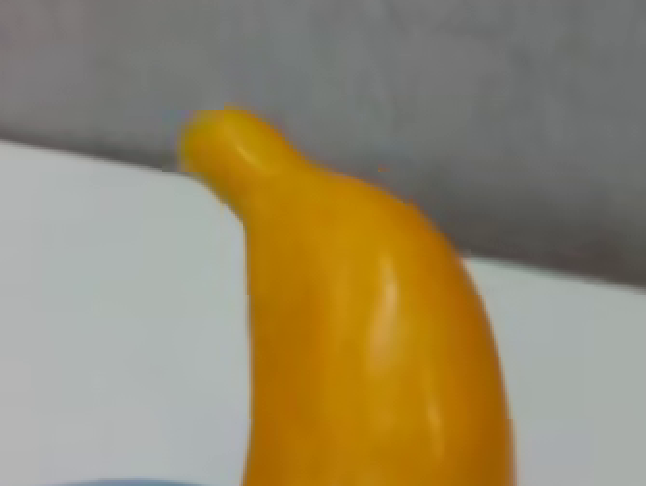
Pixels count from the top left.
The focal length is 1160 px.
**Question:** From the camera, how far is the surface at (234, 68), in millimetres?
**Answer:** About 591 mm.

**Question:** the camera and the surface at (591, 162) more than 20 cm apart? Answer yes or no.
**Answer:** Yes.

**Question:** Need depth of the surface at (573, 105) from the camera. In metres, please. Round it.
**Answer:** About 0.52 m.

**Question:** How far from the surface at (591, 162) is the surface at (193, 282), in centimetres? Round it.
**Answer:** About 19 cm.

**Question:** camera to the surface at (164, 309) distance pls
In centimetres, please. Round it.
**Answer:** About 54 cm.

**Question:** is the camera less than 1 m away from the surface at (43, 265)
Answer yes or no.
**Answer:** Yes.

